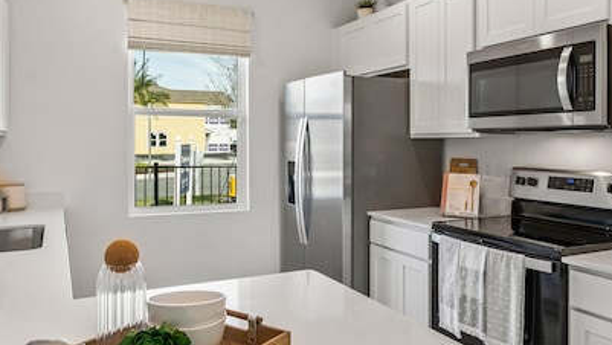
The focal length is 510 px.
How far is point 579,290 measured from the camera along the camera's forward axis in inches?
76.3

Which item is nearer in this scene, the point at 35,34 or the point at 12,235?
the point at 12,235

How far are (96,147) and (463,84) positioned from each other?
2380 mm

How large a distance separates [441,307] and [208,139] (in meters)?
2.16

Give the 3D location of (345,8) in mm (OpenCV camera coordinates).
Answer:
(324, -1344, 4221)

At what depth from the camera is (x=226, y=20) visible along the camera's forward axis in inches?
147

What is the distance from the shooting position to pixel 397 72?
11.5 feet

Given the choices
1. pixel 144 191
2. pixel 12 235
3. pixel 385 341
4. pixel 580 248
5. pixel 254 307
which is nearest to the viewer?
pixel 385 341

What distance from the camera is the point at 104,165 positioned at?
11.4 feet

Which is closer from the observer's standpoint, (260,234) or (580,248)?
(580,248)

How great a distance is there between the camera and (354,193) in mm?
3108

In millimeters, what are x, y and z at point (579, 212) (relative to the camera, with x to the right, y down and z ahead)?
(1366, 203, 2560)

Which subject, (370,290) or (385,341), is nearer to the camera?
(385,341)

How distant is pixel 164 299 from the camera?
985 mm

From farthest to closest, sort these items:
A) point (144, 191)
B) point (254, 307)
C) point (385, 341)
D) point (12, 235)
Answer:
1. point (144, 191)
2. point (12, 235)
3. point (254, 307)
4. point (385, 341)

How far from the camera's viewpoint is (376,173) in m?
3.18

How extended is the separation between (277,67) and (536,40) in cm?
202

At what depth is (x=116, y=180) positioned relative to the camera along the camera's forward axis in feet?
11.5

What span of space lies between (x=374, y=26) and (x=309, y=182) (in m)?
1.20

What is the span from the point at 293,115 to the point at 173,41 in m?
0.98

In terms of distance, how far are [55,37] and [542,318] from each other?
3217 millimetres

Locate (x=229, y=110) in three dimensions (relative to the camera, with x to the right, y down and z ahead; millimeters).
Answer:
(-579, -468, 3889)

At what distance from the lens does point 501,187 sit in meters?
3.06
